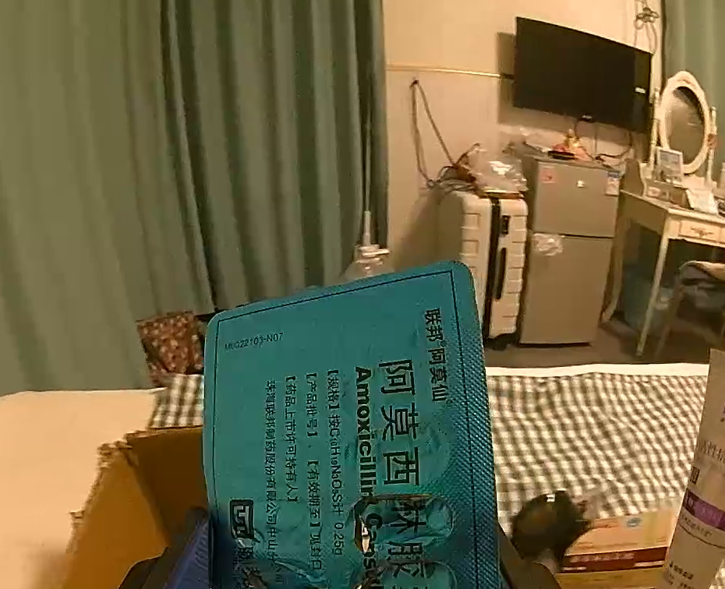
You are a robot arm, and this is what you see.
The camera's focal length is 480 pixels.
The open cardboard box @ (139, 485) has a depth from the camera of 0.34 meters.
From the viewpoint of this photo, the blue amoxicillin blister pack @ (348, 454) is 0.09 meters away.
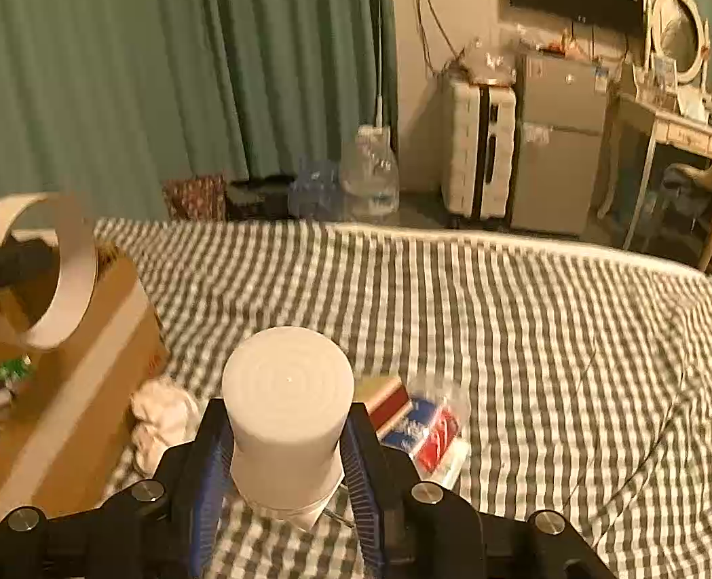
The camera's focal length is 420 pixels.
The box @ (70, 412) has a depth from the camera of 0.25 meters.
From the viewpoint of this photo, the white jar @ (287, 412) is 0.09 meters away.
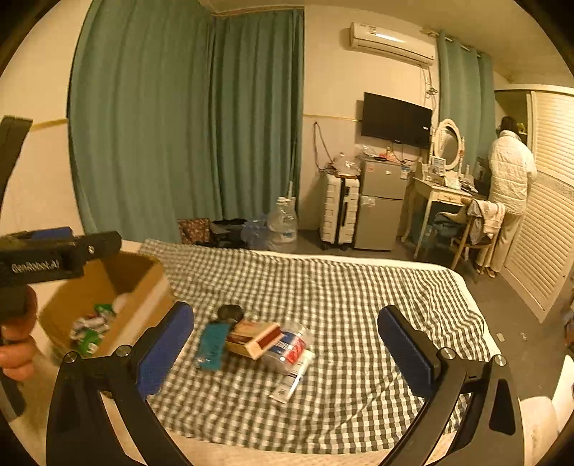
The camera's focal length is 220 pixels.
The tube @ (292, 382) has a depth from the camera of 0.33 meters.
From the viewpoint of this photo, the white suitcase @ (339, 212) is 1.77 meters away.
